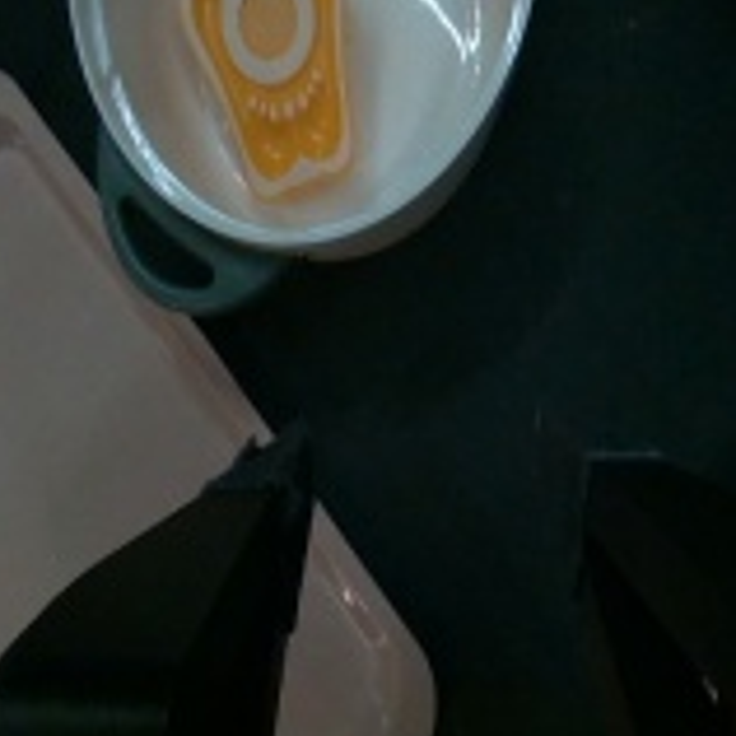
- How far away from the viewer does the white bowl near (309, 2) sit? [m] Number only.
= 0.191
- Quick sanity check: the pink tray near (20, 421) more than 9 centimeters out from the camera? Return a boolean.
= True
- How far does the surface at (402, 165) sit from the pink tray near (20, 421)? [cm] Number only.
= 12.9
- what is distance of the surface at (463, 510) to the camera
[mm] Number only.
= 203
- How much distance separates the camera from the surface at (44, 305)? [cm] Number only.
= 22.6
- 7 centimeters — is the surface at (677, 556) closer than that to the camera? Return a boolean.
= False
